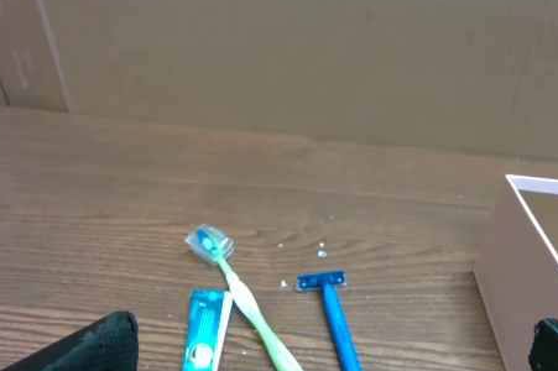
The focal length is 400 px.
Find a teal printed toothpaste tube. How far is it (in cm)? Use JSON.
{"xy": [210, 301], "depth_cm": 30.4}
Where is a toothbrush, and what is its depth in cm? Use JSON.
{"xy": [210, 245], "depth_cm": 34.8}
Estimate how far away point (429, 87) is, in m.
0.572
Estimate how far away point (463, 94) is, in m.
0.576
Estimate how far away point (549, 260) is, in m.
0.241
